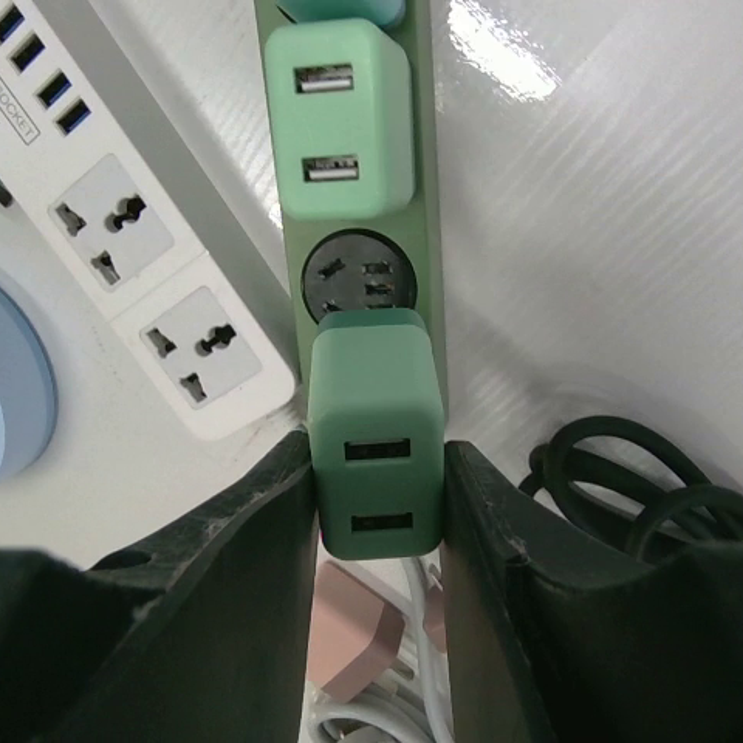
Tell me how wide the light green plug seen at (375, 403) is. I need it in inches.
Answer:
1.0 inches.
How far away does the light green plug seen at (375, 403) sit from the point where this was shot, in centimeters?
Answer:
11.2 centimeters.
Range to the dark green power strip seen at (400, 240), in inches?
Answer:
7.1 inches.
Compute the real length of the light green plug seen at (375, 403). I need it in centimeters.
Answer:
5.5 centimeters.
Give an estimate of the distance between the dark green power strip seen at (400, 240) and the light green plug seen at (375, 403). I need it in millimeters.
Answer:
82 millimeters.
